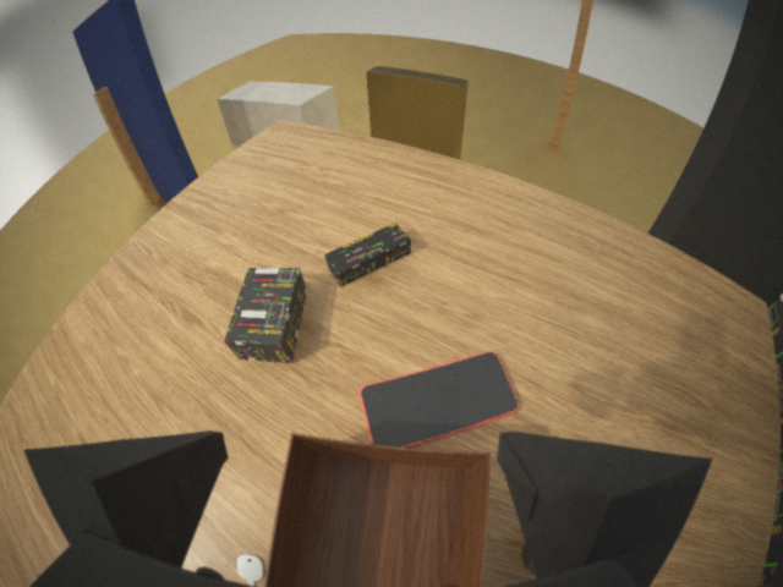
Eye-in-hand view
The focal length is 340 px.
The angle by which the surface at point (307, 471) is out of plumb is 0°.
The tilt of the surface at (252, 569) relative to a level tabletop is 1°.
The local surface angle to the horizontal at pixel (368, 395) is 1°.
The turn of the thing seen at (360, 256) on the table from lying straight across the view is 31°.
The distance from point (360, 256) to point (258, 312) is 5.2 inches.
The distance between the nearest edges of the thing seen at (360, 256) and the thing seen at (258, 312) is 1.4 inches.
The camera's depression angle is 54°.
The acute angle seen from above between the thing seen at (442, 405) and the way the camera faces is 77°.
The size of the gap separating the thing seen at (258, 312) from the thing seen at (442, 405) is 3.1 inches.
